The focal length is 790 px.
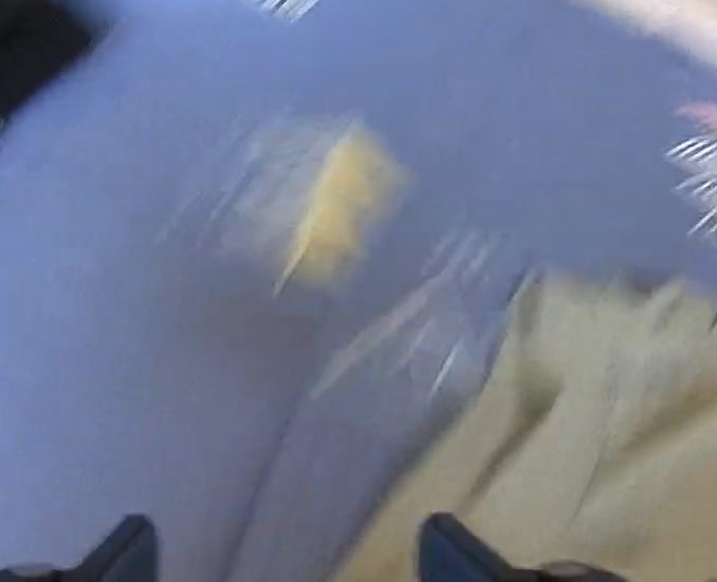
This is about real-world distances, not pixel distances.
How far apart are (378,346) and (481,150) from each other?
0.676 ft

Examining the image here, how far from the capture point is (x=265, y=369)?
1.103 feet

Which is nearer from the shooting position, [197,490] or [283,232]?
[197,490]

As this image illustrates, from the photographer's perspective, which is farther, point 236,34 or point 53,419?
point 236,34

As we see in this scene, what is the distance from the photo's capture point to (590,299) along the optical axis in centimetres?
44.6

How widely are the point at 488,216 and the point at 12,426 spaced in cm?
30.0

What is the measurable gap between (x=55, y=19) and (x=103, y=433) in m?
0.242

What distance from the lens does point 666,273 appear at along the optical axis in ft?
1.638

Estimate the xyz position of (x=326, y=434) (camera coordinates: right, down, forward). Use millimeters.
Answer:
(-13, 59, 323)

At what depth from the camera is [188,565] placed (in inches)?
10.37

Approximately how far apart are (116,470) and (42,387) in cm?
4.7

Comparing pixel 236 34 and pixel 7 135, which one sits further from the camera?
pixel 236 34

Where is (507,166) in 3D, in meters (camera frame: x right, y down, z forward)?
(0.099, -0.083, 0.518)

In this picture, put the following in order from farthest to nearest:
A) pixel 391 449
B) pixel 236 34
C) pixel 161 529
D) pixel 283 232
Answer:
pixel 236 34, pixel 283 232, pixel 391 449, pixel 161 529

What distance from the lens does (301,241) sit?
399 millimetres

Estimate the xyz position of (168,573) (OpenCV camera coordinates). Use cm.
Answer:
(-6.6, 9.8, 25.8)

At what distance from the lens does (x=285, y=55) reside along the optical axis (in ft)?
1.715

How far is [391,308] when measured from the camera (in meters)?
0.387

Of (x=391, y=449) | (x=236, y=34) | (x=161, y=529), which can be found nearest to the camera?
(x=161, y=529)

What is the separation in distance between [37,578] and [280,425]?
0.744 feet

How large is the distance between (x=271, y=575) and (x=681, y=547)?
0.662 ft

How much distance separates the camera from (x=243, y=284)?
365 millimetres

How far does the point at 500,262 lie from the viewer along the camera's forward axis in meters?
0.442
